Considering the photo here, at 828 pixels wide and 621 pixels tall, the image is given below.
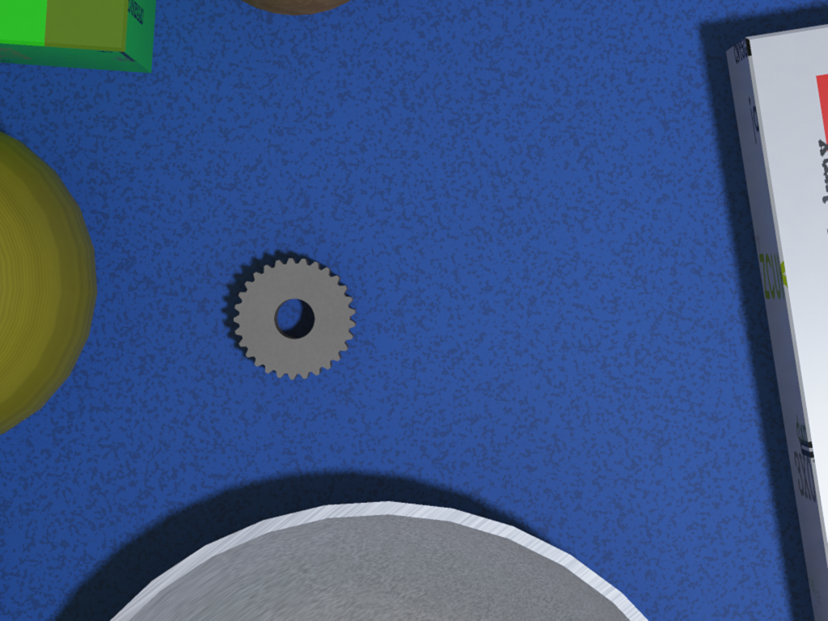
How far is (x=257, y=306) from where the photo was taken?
1.973 ft

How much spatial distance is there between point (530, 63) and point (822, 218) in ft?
0.280

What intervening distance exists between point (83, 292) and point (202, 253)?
0.173 feet

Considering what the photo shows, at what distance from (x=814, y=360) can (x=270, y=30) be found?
156mm

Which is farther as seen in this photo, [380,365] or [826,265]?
[380,365]

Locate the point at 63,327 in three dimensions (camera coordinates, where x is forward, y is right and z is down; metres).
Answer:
(0.563, -0.079, 0.004)

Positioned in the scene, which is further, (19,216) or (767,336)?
(767,336)

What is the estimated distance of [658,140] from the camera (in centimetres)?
61.5

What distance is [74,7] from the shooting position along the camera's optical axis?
0.557 meters

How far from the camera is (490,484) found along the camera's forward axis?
616 mm

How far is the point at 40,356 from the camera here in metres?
0.560

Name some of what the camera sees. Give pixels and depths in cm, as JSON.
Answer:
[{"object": "gear", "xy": [268, 331], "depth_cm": 60.1}]

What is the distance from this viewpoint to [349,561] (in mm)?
596

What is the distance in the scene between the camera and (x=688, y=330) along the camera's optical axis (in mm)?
616

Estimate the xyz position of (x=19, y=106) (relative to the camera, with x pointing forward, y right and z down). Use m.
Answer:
(0.615, -0.098, -0.051)

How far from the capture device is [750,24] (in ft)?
2.018

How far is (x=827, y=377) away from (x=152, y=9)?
18.6 cm

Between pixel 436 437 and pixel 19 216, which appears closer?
pixel 19 216
